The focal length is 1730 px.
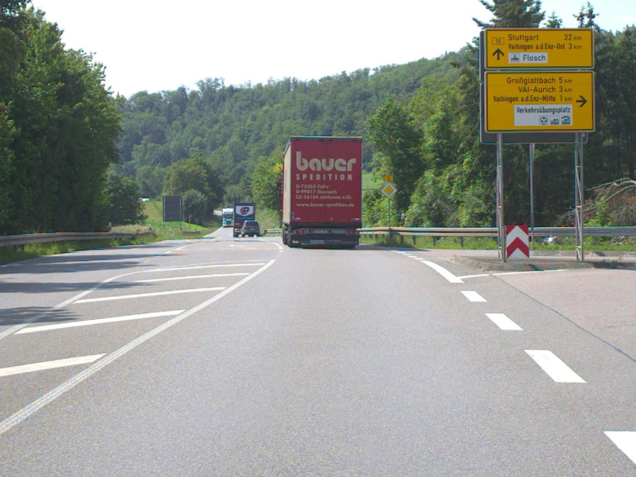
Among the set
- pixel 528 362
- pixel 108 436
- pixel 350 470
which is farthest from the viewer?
pixel 528 362

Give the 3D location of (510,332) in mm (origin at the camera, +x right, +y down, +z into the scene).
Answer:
(2171, 1059, 19553)

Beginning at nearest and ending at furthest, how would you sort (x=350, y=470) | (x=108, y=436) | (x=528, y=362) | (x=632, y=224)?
(x=350, y=470) → (x=108, y=436) → (x=528, y=362) → (x=632, y=224)

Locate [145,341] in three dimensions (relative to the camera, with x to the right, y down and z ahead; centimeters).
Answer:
(-176, 104, 1774)

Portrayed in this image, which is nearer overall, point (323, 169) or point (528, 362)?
point (528, 362)

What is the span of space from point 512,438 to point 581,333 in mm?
8727

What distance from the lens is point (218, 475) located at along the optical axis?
9471 mm

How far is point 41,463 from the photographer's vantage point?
31.7 feet

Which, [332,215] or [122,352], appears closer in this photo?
[122,352]

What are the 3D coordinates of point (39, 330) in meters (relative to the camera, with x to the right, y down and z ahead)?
(-3.18, 1.04, 19.87)

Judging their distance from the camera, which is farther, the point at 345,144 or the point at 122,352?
the point at 345,144

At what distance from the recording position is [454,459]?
10005 mm

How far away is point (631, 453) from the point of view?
1018 cm

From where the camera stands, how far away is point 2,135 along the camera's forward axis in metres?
65.6

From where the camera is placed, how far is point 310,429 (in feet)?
36.7

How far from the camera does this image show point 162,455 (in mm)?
10170

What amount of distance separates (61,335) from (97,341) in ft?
3.20

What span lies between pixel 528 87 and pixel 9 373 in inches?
1152

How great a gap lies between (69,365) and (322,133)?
45.2 m

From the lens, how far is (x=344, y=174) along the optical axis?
6031 centimetres

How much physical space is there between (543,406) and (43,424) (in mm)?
3545

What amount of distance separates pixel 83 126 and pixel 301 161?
63.9 feet

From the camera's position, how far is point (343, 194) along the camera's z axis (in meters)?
60.3
